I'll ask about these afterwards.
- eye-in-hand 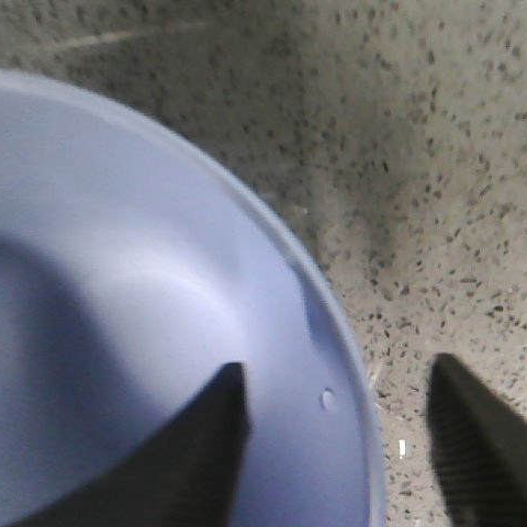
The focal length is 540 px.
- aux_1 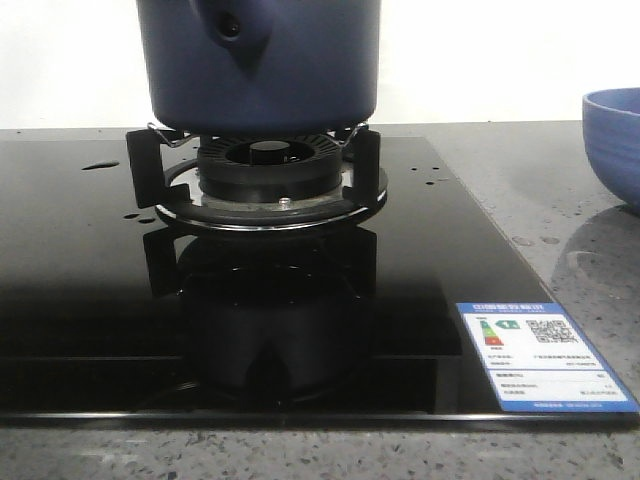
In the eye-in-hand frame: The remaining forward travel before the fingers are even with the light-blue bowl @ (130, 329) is 0.05 meters.
